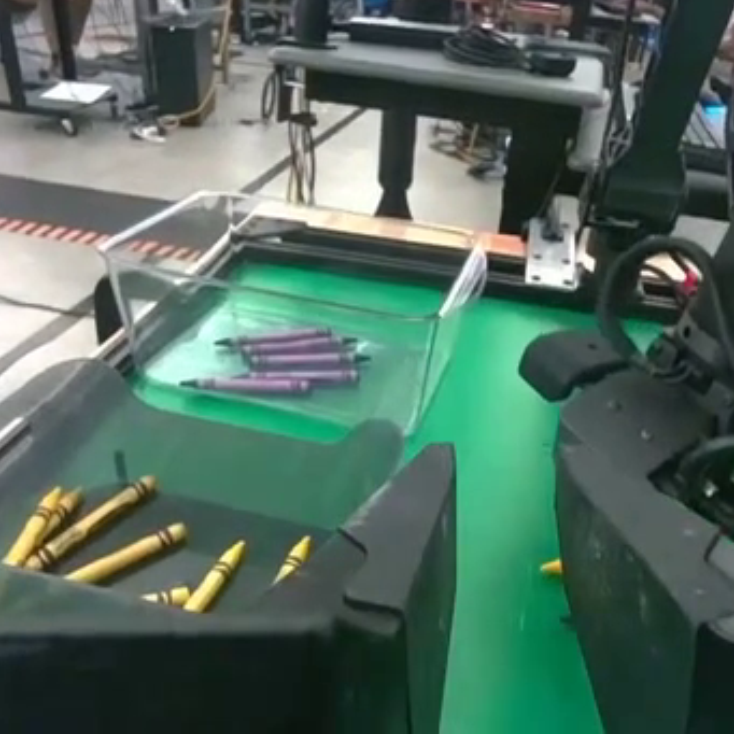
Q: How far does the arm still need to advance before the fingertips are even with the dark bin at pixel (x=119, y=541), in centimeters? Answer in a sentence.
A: The along-axis distance from the fingertips to the dark bin at pixel (x=119, y=541) works out to 21 cm.
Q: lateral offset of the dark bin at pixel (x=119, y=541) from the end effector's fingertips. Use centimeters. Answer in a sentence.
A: The left/right displacement of the dark bin at pixel (x=119, y=541) relative to the tool tip is 18 cm to the left.
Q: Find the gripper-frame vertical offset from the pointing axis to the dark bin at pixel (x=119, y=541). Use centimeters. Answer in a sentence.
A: The up/down move of the end effector in its own frame that lines it up with the dark bin at pixel (x=119, y=541) is 16 cm down.
